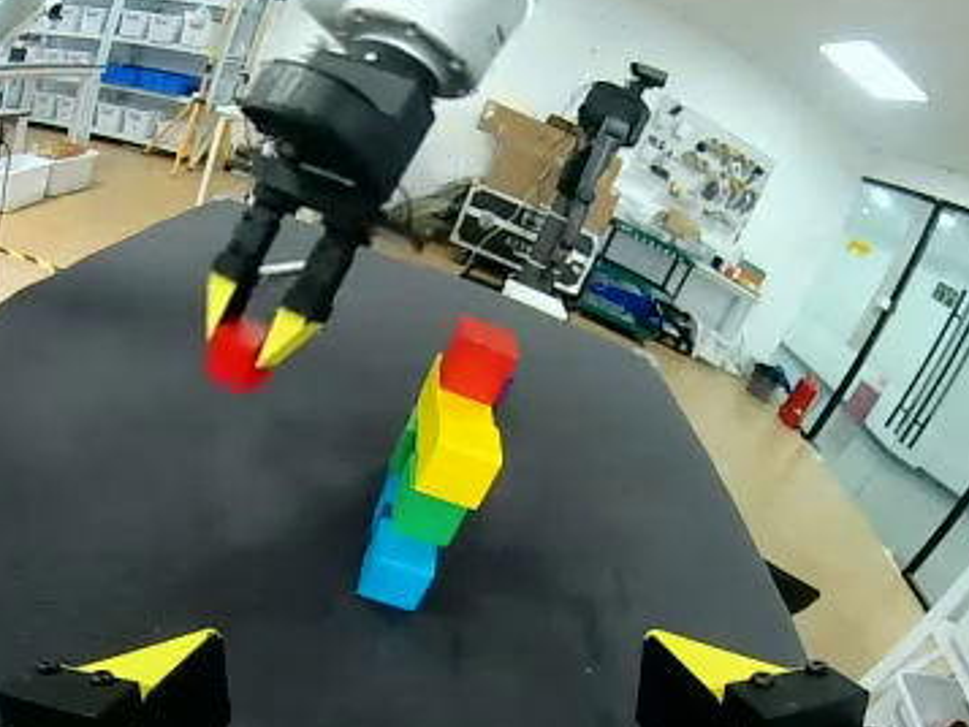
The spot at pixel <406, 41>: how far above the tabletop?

24.5 cm

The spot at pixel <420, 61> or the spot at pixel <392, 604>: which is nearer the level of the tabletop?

The spot at pixel <392, 604>

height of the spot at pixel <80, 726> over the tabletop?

13.7 cm

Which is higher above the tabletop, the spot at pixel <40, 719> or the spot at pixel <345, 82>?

The spot at pixel <345, 82>

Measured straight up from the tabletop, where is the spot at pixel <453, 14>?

27.0 cm

